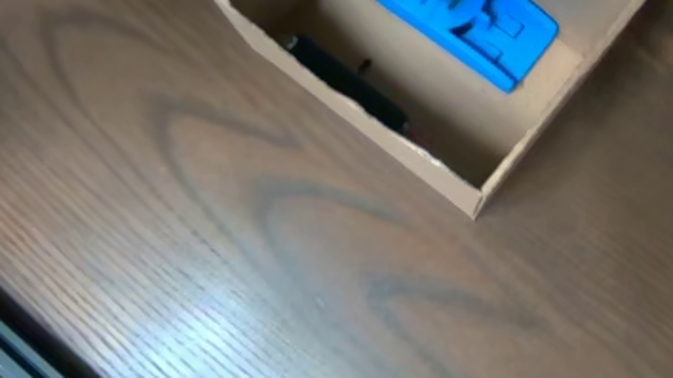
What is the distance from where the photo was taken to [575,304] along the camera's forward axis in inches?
14.65

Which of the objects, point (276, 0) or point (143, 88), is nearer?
point (276, 0)

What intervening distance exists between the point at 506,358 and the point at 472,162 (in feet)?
0.411

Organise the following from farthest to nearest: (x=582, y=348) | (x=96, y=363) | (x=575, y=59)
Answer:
(x=96, y=363)
(x=575, y=59)
(x=582, y=348)

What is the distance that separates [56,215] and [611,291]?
372 mm

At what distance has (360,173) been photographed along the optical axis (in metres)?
0.407

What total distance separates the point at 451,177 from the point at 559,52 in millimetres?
153

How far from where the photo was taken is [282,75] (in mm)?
427

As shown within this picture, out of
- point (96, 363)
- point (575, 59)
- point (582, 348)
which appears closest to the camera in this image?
point (582, 348)

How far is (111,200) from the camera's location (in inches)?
17.05

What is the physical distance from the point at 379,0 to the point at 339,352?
23.1 cm

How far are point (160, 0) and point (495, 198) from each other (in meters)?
0.273

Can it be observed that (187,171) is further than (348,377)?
Yes

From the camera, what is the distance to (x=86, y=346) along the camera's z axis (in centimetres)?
42.0

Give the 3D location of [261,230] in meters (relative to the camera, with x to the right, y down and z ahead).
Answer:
(-0.049, 0.028, 0.412)

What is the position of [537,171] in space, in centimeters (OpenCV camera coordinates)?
(12.9, -1.1, 38.9)

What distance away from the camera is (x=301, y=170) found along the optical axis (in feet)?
1.360

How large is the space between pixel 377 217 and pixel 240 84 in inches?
5.21

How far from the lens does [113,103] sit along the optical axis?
0.444m

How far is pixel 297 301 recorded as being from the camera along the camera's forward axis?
0.401 metres

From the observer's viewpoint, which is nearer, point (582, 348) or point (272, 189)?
point (582, 348)

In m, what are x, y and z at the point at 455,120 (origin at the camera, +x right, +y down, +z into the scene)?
(0.078, -0.045, 0.400)

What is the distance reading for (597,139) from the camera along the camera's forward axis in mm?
386
